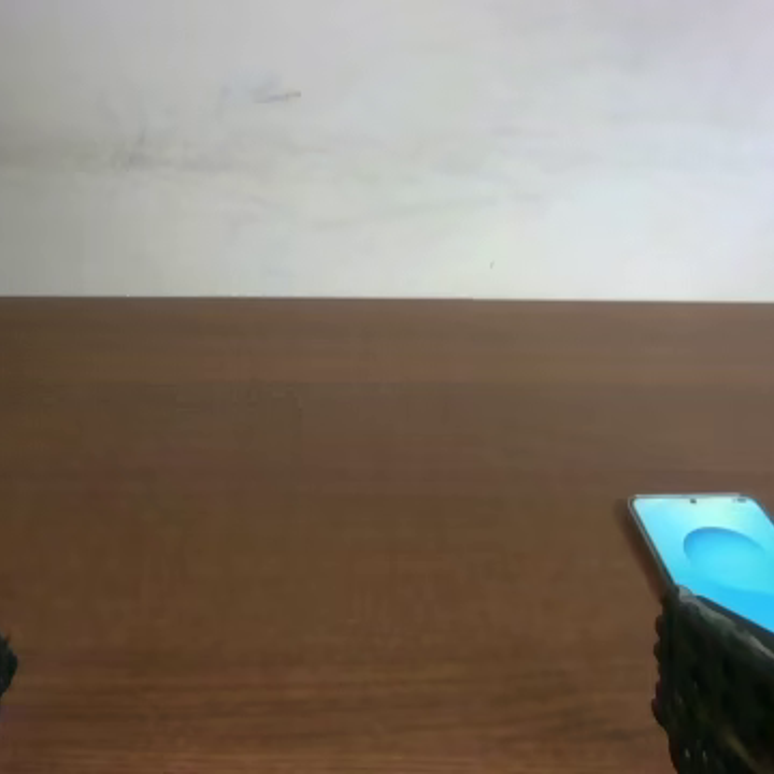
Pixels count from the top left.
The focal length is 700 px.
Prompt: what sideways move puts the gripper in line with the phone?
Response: Right 7.5 in

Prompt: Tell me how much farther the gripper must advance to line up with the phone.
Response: 7.8 in

